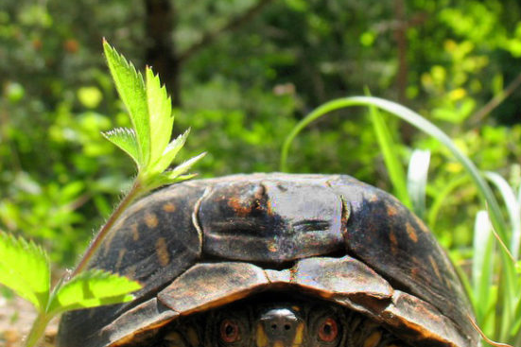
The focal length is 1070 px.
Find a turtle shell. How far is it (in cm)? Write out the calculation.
Location: (254, 262)
Edge pixels: (61, 319), (464, 299)
Apparent size = √((464 − 61)² + (319 − 299)²) = 403 px
Actual size ≈ 10.5 cm
Distance from the camera = focal length × actual size ÷ apparent size = 1070 × 10.5 ÷ 403 = 27.9 cm
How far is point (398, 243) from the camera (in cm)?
29.1
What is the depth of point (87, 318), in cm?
28.4
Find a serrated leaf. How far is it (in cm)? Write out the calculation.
Location: (131, 96)
Edge pixels: (104, 40), (147, 163)
Apparent size = √((147 − 104)² + (163 − 40)²) = 130 px
Actual size ≈ 2.7 cm
Distance from the camera = focal length × actual size ÷ apparent size = 1070 × 2.7 ÷ 130 = 22.2 cm
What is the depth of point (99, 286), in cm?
22.2
